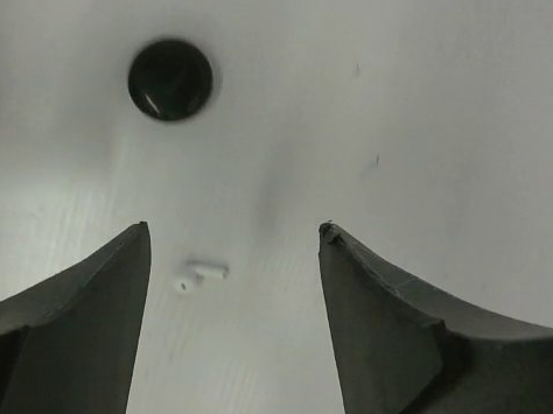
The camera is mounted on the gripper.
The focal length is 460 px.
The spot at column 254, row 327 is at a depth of 28.8 cm.
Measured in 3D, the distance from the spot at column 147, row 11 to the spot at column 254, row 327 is 20.4 cm.
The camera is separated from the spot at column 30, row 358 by 6.3 cm.
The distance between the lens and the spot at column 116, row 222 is 27.1 cm.
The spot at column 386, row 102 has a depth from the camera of 28.6 cm.
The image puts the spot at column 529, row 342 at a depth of 4.6 cm.
